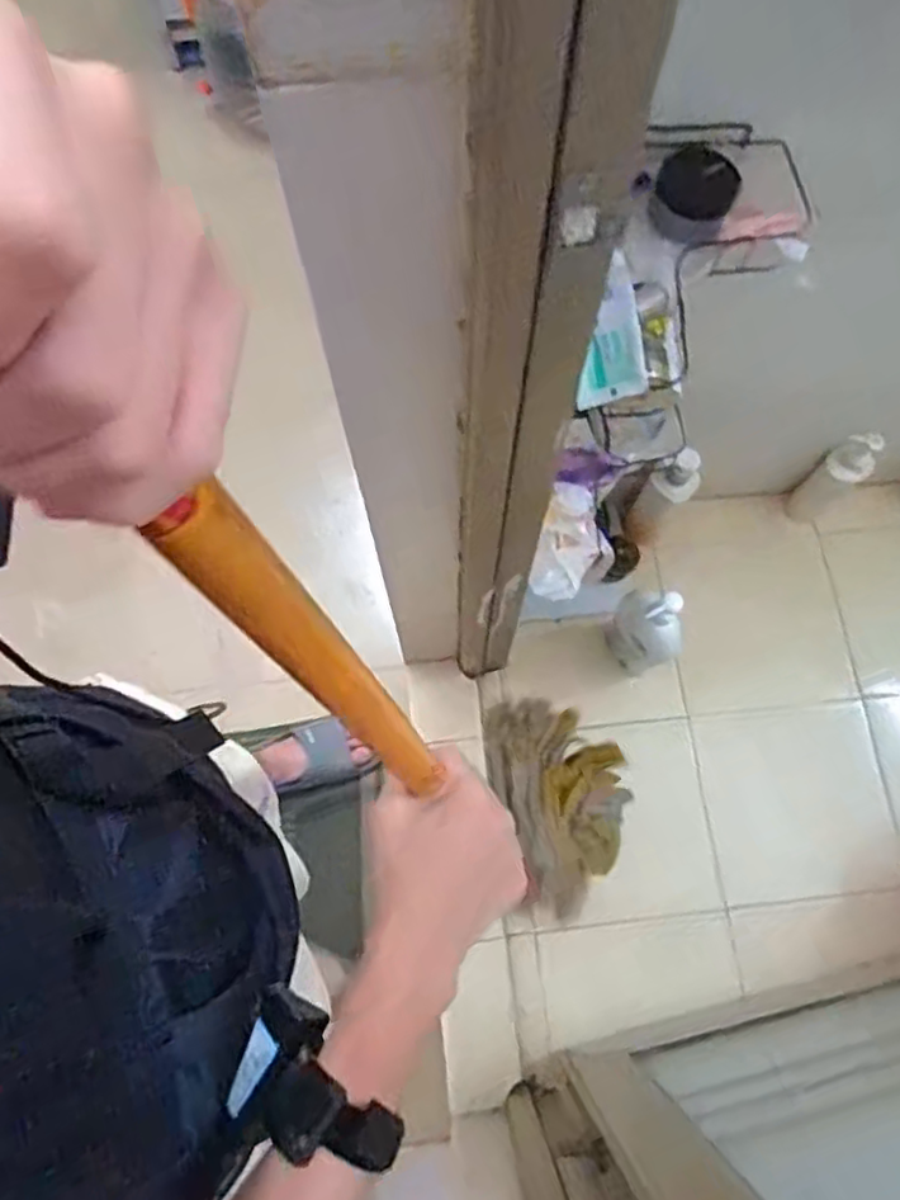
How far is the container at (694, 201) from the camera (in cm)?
68.4
